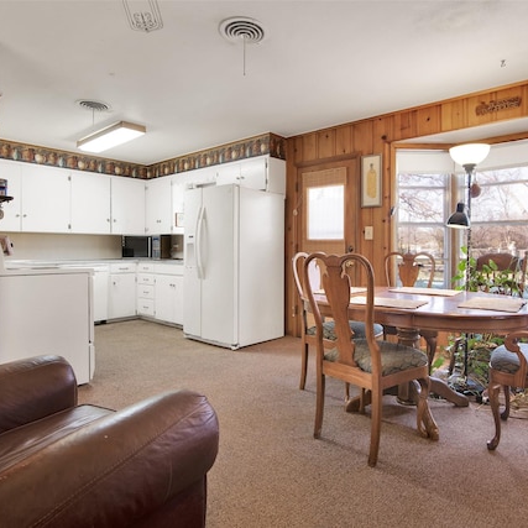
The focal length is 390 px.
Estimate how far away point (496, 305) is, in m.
2.15
